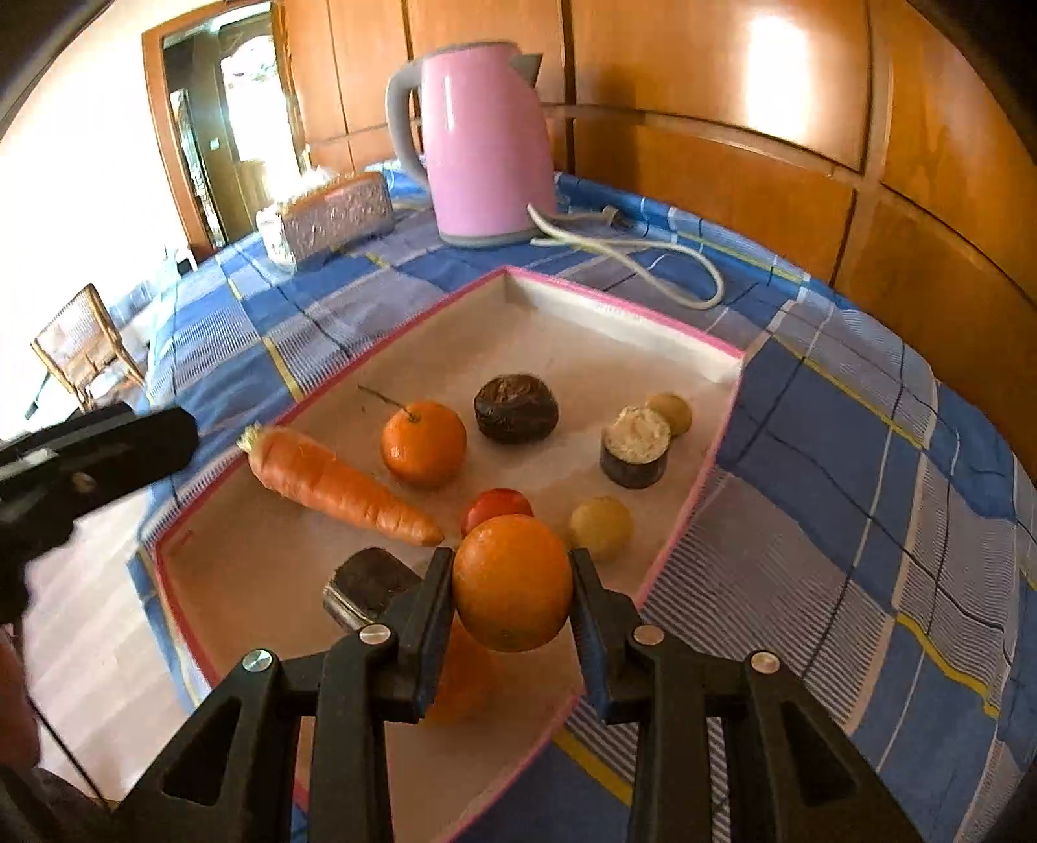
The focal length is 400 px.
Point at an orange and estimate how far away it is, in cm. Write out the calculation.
Pixel: (512, 578)
Edges: (452, 582), (571, 582)
Size in the image = 571 - 452 = 119 px
True size ≈ 3.1 cm
Depth = focal length * true size / size in the image = 400 * 3.1 / 119 = 10.4 cm
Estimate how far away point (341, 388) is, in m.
0.21
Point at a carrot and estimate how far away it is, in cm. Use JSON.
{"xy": [290, 463], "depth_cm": 15.8}
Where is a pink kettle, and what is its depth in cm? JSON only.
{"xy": [484, 130], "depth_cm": 30.0}
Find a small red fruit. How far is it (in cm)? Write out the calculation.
Pixel: (494, 502)
Edges: (465, 516), (526, 498)
Size in the image = sqrt((526 - 465)^2 + (516 - 498)^2) = 64 px
True size ≈ 2.5 cm
Depth = focal length * true size / size in the image = 400 * 2.5 / 64 = 15.6 cm
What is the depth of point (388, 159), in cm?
71.9
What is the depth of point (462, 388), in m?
0.24
